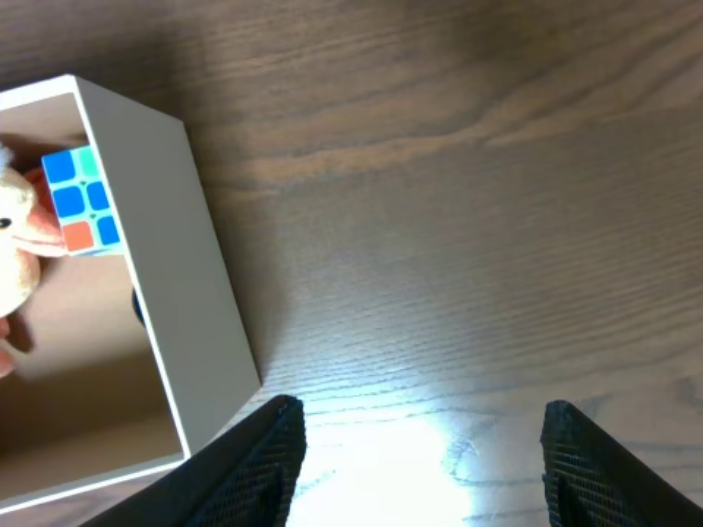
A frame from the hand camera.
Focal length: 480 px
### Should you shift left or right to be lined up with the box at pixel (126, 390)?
left

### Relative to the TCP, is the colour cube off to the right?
no

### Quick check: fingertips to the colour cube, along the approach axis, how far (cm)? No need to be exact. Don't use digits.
eighteen centimetres

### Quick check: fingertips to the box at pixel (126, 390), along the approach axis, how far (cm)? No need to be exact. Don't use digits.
eighteen centimetres

